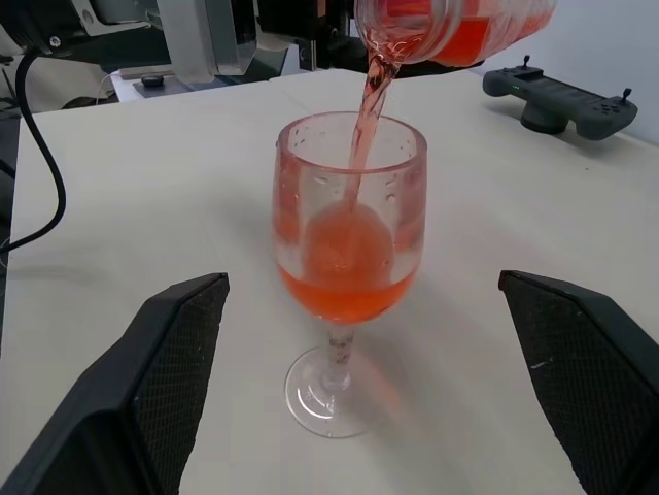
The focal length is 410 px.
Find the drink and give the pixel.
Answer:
(350,264)

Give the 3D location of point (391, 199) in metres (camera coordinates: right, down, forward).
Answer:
(0.028, -0.020, 0.164)

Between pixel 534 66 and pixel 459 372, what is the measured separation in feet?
2.08

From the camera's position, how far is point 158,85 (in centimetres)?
114.0

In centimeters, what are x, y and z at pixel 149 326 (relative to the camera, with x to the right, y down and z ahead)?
(-3.0, 1.4, 7.0)

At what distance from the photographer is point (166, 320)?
0.234ft

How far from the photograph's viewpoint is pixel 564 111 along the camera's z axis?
1.772 ft

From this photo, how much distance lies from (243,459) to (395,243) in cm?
15.2

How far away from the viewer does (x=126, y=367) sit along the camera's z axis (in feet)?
0.20

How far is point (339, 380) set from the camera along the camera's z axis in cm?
26.8

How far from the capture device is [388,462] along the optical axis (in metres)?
0.23

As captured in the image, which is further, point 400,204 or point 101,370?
point 400,204

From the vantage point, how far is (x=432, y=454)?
0.23m

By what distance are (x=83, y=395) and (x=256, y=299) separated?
26.4 cm

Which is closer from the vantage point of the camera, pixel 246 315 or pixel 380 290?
pixel 380 290

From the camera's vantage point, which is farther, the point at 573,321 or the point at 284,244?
the point at 284,244

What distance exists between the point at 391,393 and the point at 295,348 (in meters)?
0.07

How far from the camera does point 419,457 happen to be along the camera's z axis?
0.23 meters
